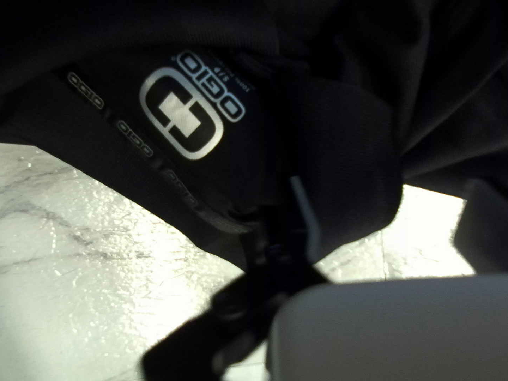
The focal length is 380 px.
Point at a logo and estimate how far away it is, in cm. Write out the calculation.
Location: (180, 111)
Opposite edges: (148, 76), (212, 148)
Span in the image = √((212 - 148)² + (148 - 76)²) = 96 px
True span ≈ 3.8 cm
Distance from the camera = focal length × true span / span in the image = 380 × 3.8 / 96 = 15.0 cm
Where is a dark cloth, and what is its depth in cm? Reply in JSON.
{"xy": [406, 85], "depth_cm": 15.8}
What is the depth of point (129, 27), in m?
0.14
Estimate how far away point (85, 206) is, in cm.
22.7
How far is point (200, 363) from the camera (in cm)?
8.7
